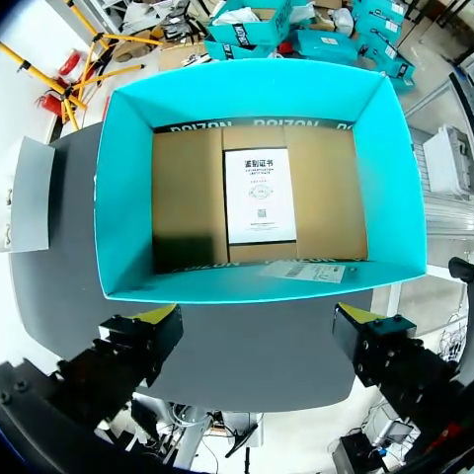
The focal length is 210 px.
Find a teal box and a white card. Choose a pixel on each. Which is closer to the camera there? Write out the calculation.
Teal box: pixel (362, 106), depth ≈ 26.7 cm
White card: pixel (260, 197), depth ≈ 34.8 cm
Depths: 26.7 < 34.8
Closer: teal box
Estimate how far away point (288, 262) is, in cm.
32.5
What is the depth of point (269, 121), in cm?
32.8
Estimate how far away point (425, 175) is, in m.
0.806
